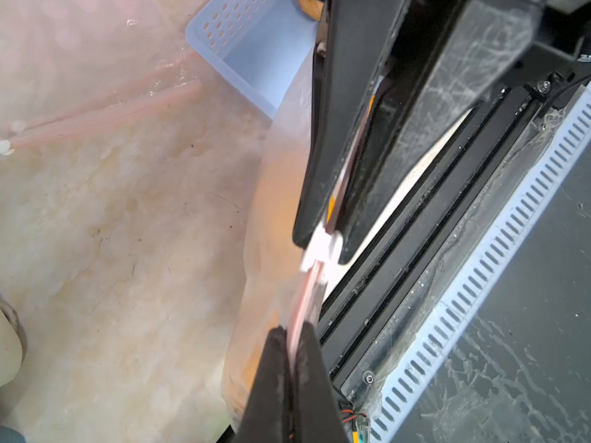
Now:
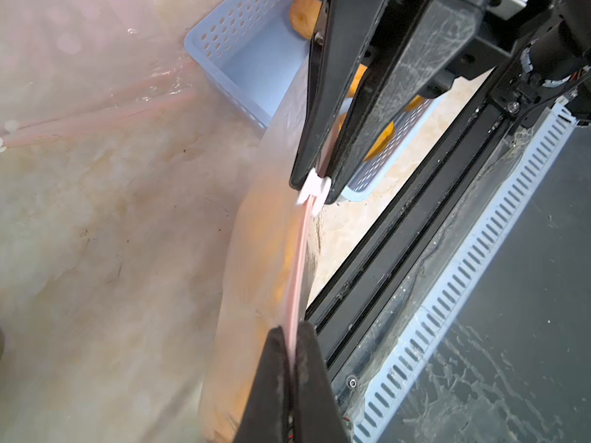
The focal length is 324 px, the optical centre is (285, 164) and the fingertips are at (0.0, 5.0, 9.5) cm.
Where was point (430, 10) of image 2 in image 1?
[468, 14]
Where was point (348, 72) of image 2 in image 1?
[358, 103]
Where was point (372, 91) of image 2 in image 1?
[393, 116]
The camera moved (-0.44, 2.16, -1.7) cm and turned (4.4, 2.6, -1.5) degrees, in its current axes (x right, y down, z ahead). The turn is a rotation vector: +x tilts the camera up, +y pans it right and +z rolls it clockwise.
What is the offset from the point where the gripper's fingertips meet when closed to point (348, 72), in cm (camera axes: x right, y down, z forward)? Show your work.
Match in image 1: (358, 103)
Lens distortion: small
Without the rotation = (358, 103) rotated by (-4.4, -2.6, 1.5) degrees = (343, 131)
Shift in y = 131 - 72 = 59 px
Pixels from centre = 131 - 164 = -33 px
Depth = (focal length · move down - pixels from centre · move ahead) / shift = (324 · 2.16 - (-33) · (-1.7)) / 59 = (699.84 - 56.1) / 59 = 643.74 / 59 = 10.9 cm
Right of the camera ≈ 2.1 cm
Down from the camera ≈ -2.9 cm
From the fingertips = (right, down, depth) - fingertips = (2.1, -2.9, 10.9) - (0.0, 5.0, 9.5) = (2.1, -7.9, 1.4) cm
If I closed now, would that point be between the fingertips? no
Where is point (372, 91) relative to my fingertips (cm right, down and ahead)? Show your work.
Match in image 1: (393, 116)
Lens distortion: small
Without the rotation = (393, 116) rotated by (-4.4, -2.6, 1.5) degrees = (377, 144)
Shift in y = 144 - 91 = 53 px
Pixels from centre = 144 - 164 = -20 px
Depth = (focal length · move down - pixels from centre · move ahead) / shift = (324 · 2.16 - (-20) · (-1.7)) / 53 = (699.84 - 34) / 53 = 665.84 / 53 = 12.6 cm
Right of the camera = (x - centre x) · depth / focal length = (372 - 285) · 12.6 / 324 = 3.4 cm
Down from the camera = (y - centre y) · depth / focal length = (91 - 164) · 12.6 / 324 = -2.8 cm
From the fingertips = (right, down, depth) - fingertips = (3.4, -2.8, 12.6) - (0.0, 5.0, 9.5) = (3.4, -7.8, 3.1) cm
If I closed now, would that point be between the fingertips? no
